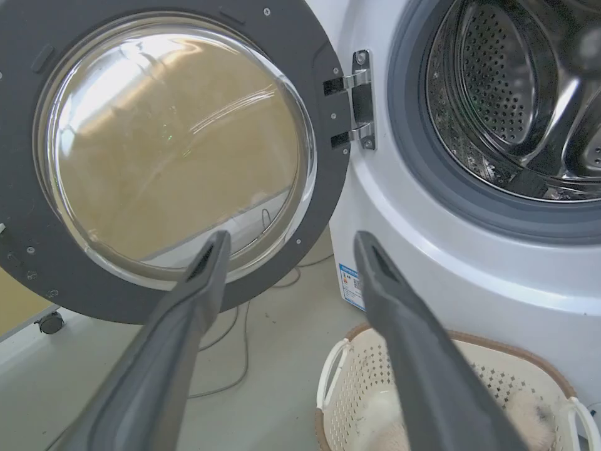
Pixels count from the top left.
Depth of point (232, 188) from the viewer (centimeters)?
Maybe 37.3 centimeters.
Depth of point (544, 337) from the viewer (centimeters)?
Maybe 40.4 centimeters.
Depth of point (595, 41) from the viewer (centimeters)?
Maybe 51.3 centimeters.
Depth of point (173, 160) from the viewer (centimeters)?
Maybe 33.8 centimeters.
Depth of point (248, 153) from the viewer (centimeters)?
Maybe 36.6 centimeters.
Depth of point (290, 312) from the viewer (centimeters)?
Maybe 78.6 centimeters.
